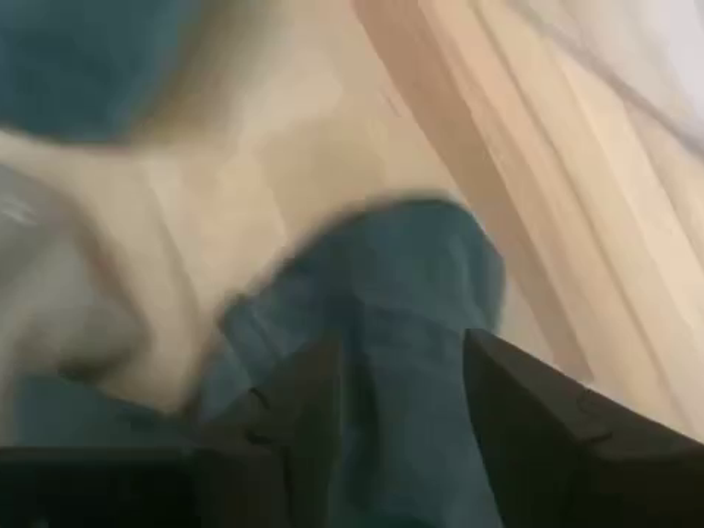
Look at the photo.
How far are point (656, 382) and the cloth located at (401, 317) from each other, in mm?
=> 117
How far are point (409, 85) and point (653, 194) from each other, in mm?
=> 119
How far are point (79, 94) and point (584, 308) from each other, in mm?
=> 237
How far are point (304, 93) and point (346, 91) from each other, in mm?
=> 19
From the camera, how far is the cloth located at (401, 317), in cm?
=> 19.8
